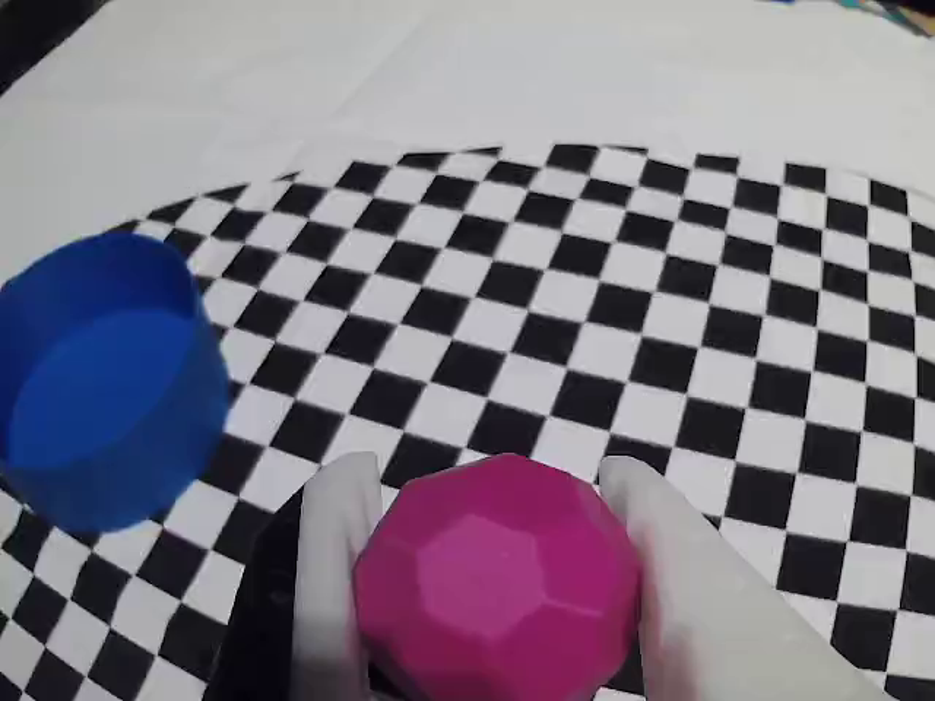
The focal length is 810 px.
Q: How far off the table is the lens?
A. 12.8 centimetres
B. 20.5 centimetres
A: B
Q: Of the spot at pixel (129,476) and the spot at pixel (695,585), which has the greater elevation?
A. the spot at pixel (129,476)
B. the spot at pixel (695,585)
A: B
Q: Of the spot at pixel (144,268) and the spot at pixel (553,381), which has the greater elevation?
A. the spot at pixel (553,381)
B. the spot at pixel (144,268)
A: B
